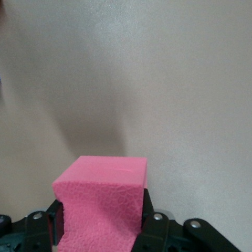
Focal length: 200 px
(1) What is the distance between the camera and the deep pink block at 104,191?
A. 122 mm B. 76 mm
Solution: A
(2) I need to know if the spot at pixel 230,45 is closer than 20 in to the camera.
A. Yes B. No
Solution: A
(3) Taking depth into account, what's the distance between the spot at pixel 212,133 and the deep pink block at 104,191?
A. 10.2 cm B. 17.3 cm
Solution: B
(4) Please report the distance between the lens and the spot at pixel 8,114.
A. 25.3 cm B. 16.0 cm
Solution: A
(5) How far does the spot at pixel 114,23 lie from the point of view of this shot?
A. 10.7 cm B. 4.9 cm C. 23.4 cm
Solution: C
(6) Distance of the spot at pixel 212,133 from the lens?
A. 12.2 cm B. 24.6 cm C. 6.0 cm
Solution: B
